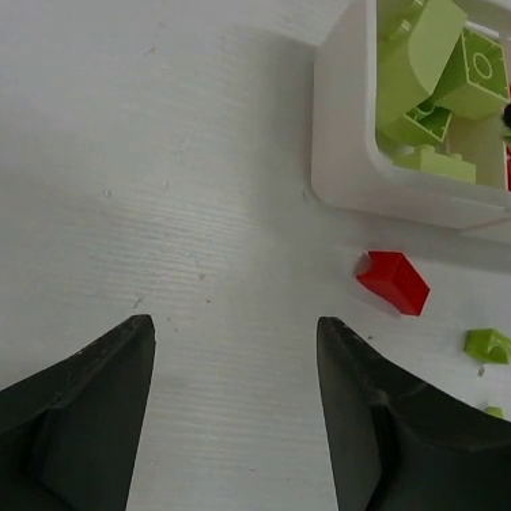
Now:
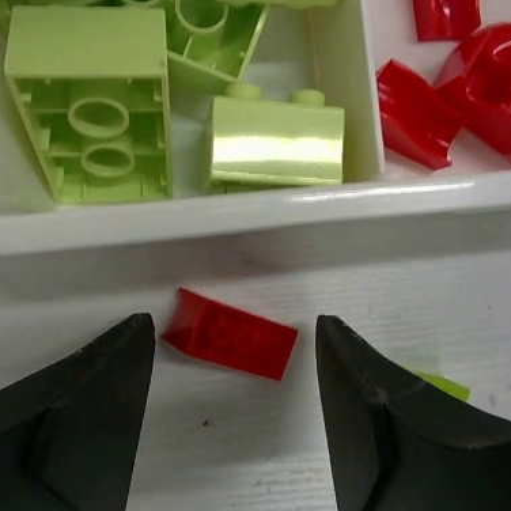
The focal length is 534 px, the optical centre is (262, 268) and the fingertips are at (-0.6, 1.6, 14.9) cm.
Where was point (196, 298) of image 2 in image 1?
[392, 254]
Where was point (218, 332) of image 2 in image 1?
[401, 276]
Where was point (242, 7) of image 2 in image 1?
[439, 107]
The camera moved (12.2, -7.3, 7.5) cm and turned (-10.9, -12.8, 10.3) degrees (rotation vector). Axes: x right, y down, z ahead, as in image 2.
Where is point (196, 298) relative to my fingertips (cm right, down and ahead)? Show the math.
Same point in image 1: (392, 254)
Lens distortion: small
Without the rotation = (392, 254) rotated by (10.9, 12.8, -10.3) degrees = (519, 107)
Shift in x = 519 − 196 = 323 px
Pixels from centre = 519 − 262 = 257 px
Depth = (focal length × move right − pixels from centre × move ahead) / shift = (534 × 12.2 − 257 × 7.5) / 323 = (6514.8 − 1927.5) / 323 = 4587.3 / 323 = 14.2 cm
Right of the camera = (x − centre x) × depth / focal length = (196 − 262) × 14.2 / 534 = -1.8 cm
Down from the camera = (y − centre y) × depth / focal length = (298 − 268) × 14.2 / 534 = 0.8 cm
From the fingertips = (right, down, depth) − fingertips = (-1.8, 0.8, 14.2) − (-0.6, 1.6, 14.9) = (-1.2, -0.8, -0.7) cm
Between the fingers? maybe
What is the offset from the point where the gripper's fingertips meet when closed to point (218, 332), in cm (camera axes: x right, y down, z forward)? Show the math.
Same point in image 1: (401, 276)
Lens distortion: small
Without the rotation = (401, 276) rotated by (10.9, 12.8, -10.3) degrees = (532, 130)
Shift in x = 532 − 218 = 314 px
Pixels from centre = 532 − 262 = 270 px
Depth = (focal length × move right − pixels from centre × move ahead) / shift = (534 × 12.2 − 270 × 7.5) / 314 = (6514.8 − 2025) / 314 = 4489.8 / 314 = 14.3 cm
Right of the camera = (x − centre x) × depth / focal length = (218 − 262) × 14.3 / 534 = -1.2 cm
Down from the camera = (y − centre y) × depth / focal length = (332 − 268) × 14.3 / 534 = 1.7 cm
From the fingertips = (right, down, depth) − fingertips = (-1.2, 1.7, 14.3) − (-0.6, 1.6, 14.9) = (-0.6, 0.1, -0.6) cm
Between the fingers? yes
